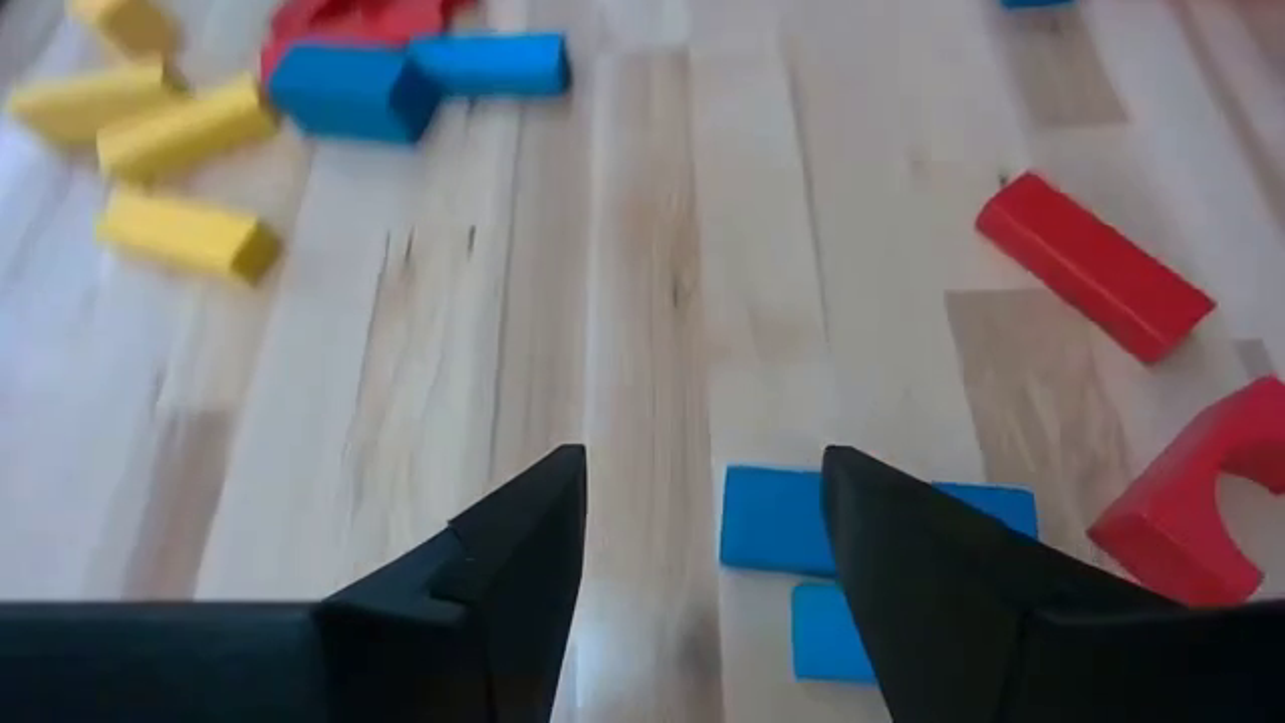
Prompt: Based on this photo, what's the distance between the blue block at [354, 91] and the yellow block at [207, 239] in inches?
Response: approx. 3.4 in

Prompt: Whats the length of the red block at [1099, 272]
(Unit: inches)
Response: approx. 2.9 in

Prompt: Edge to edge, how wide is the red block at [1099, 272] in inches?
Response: approx. 1.1 in

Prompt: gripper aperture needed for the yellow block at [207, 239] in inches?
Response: approx. 1.1 in

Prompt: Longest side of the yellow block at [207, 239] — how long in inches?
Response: approx. 3.1 in

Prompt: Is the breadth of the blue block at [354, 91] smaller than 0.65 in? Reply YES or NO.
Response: NO

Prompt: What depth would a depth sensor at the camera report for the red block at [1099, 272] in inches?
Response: approx. 8.5 in

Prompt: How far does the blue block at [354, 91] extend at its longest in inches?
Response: approx. 2.8 in

